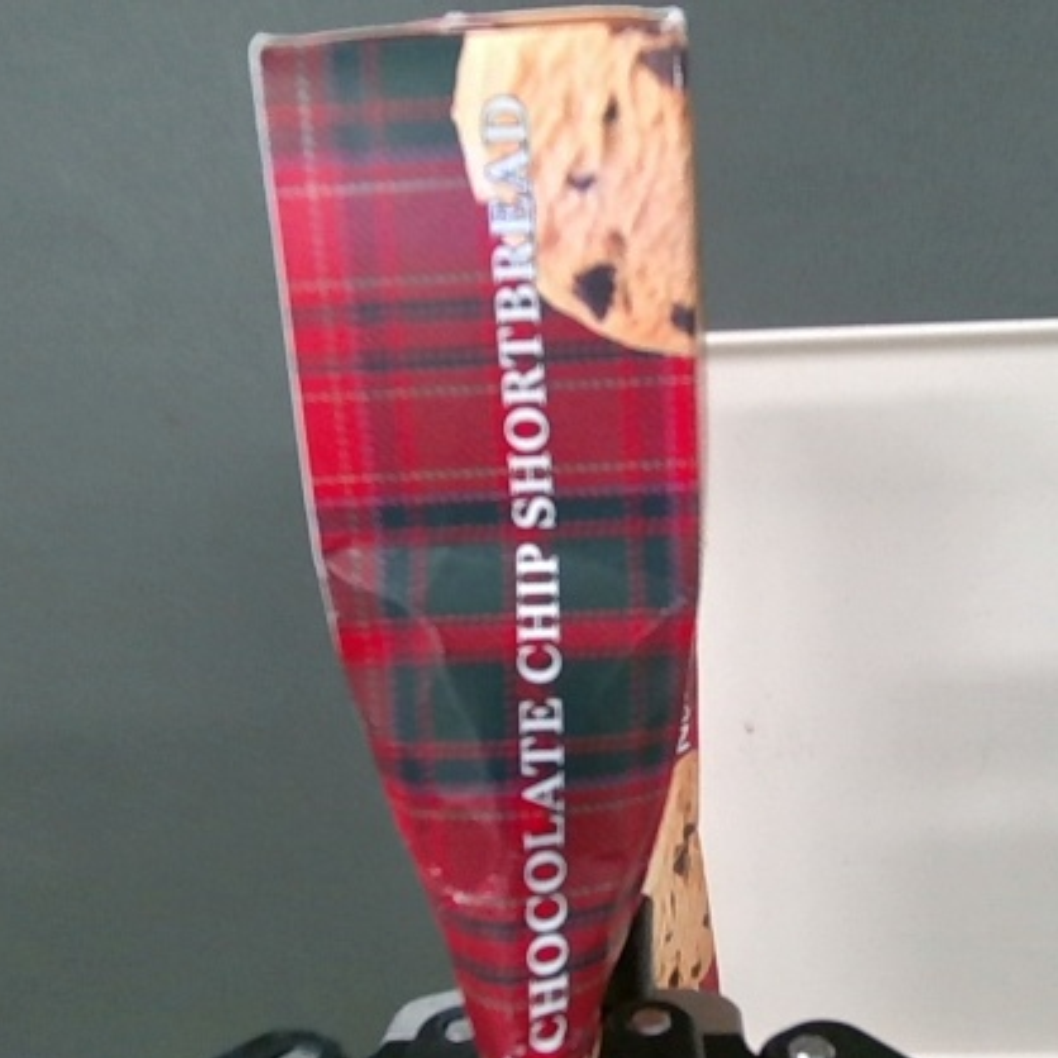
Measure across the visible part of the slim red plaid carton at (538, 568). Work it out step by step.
Actual span: about 3.1 cm
Edges: (324, 592), (697, 551)
Span in pixels = sqrt((697 - 324)^2 + (592 - 551)^2) = 375 px
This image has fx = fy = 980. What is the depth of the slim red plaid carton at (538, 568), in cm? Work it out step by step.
Distance = focal length * actual span / span in pixels = 980 * 3.1 / 375 = 8.1 cm
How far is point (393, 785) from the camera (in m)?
0.085
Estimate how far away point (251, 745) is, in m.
0.344
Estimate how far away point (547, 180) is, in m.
0.074
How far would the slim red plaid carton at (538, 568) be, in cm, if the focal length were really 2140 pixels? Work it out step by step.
Distance = focal length * actual span / span in pixels = 2140 * 3.1 / 375 = 17.7 cm
